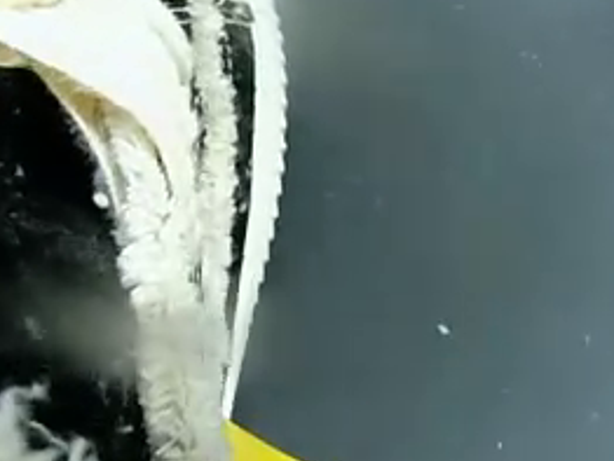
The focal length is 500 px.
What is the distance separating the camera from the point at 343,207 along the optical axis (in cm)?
15.2

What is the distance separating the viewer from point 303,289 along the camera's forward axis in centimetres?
15.0

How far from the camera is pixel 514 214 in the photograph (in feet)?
0.54

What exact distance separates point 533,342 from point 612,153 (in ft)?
0.27

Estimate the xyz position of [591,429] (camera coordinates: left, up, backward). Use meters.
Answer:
(-0.126, -0.080, -0.174)

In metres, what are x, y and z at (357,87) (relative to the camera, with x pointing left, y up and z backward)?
(-0.017, 0.045, -0.153)

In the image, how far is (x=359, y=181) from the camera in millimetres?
153

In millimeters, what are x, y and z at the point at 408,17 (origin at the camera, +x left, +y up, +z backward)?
(-37, 72, -156)

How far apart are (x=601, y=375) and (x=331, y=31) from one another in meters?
0.17

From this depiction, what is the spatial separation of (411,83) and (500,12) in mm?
52

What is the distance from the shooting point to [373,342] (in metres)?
0.15

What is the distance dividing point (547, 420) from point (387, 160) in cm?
11.9

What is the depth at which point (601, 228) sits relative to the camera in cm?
17.1

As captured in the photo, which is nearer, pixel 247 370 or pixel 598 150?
pixel 247 370

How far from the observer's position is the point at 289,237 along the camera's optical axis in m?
0.15

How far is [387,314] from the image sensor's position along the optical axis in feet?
0.51

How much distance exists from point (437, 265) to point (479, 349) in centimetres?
3.4

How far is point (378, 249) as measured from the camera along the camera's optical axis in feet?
0.51

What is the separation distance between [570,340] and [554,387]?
0.061 ft

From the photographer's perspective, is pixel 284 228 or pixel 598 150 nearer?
pixel 284 228
